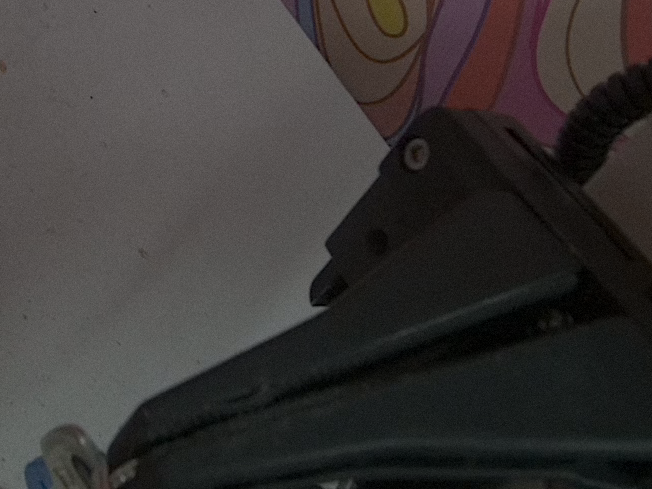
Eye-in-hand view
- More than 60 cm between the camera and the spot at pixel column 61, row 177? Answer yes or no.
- no
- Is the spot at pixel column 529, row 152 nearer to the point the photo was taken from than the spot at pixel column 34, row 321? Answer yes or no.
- yes
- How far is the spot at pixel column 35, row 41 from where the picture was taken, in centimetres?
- 39.3 cm
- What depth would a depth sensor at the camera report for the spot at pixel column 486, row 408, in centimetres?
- 10.8 cm
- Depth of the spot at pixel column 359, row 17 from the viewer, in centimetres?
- 70.2 cm
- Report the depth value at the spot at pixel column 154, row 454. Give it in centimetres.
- 9.1 cm
